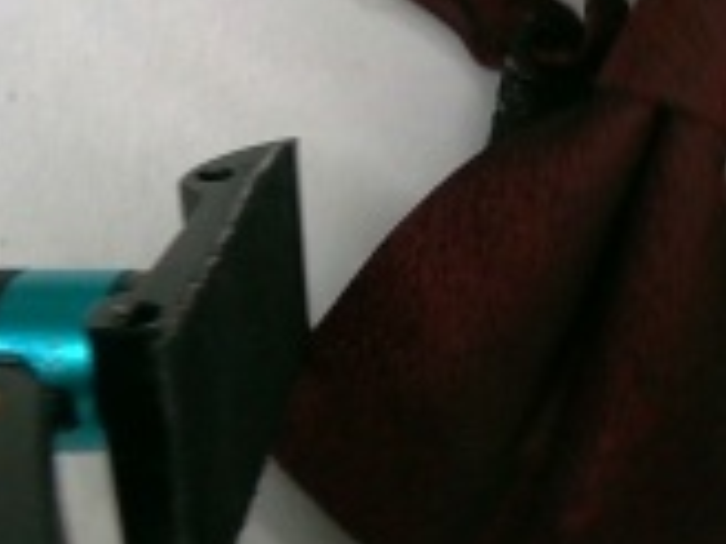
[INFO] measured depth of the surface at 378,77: 0.13 m.
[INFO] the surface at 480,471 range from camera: 0.09 m.
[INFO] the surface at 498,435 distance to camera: 0.09 m.
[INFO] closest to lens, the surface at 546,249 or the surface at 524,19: The surface at 546,249.
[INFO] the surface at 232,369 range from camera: 0.08 m.
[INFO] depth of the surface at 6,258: 0.13 m.
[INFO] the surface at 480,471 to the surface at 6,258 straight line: 0.07 m.
